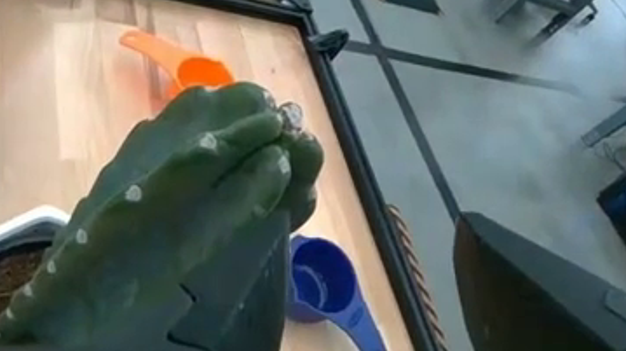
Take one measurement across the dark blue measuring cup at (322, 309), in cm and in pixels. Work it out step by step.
Physical size ≈ 6.6 cm
Edges: (296, 321), (361, 294)
Apparent size = √((361 − 296)² + (321 − 294)²) = 70 px
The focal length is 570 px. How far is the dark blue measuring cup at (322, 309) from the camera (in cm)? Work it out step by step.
Distance = focal length × physical size / apparent size = 570 × 6.6 / 70 = 53.7 cm
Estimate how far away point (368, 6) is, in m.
2.812
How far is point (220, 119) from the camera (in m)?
0.168
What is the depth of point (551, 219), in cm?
256.4
